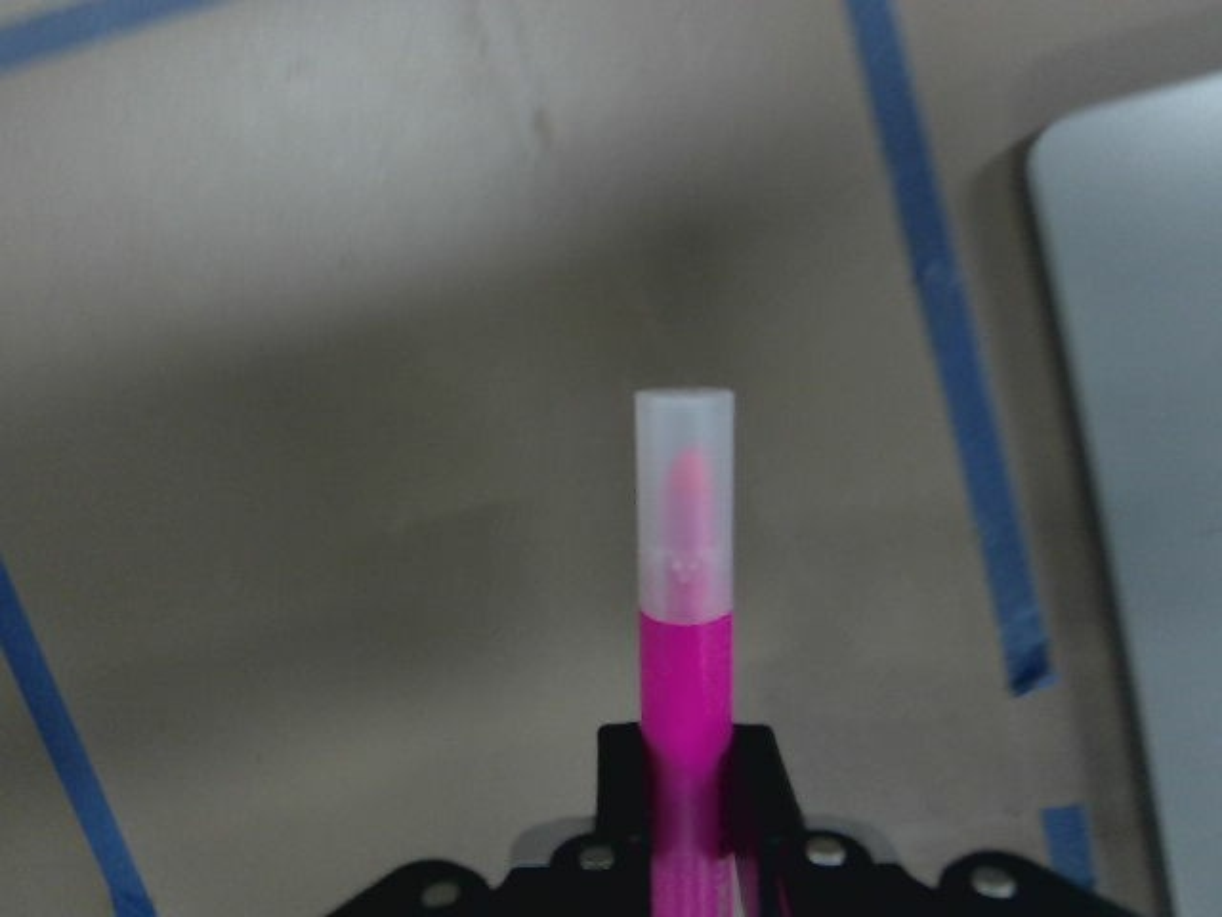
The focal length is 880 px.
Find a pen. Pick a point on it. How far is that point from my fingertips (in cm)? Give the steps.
Where the fingertips would meet: at (684, 778), depth ~ 16.0 cm
Pen: at (684, 425), depth ~ 13.2 cm
Ahead = object depth - fingertip depth = 13.2 - 16.0 = -2.8 cm
Right of the fingertips ~ -0.2 cm
Down from the fingertips ~ -6.3 cm
Straight-line distance = sqrt(ahead**2 + right**2 + down**2) = sqrt((-2.8)**2 + (-0.2)**2 + (-6.3)**2) = 6.9 cm
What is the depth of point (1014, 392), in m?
0.185
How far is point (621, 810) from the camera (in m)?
0.127
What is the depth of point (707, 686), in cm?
13.8
